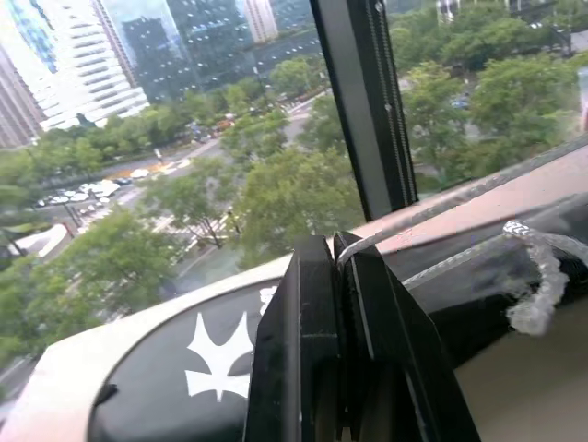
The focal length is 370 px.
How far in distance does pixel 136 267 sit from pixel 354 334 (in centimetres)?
98.3

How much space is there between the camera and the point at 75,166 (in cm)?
84.7

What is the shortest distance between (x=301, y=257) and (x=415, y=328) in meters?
0.029

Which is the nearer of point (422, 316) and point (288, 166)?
point (422, 316)

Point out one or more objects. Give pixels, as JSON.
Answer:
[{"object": "taut white cord", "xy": [440, 208]}]

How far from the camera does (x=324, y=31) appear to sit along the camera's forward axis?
835 millimetres

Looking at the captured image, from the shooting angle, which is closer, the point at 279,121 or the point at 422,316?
the point at 422,316

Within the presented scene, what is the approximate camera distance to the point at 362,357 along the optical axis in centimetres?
6.1

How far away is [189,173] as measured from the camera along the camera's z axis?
2.989 ft

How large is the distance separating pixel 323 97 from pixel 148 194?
0.506 m

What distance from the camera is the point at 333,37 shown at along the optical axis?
2.689 feet

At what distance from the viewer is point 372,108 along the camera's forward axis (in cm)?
84.4

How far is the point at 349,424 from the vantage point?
0.217 feet

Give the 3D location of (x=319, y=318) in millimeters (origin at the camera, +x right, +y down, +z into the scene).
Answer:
(4, 17, 64)

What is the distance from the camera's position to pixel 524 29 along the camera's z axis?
3.061 feet

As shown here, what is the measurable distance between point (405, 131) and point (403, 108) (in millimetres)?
93

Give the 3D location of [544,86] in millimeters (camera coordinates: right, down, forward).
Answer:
(699, -377, 1002)
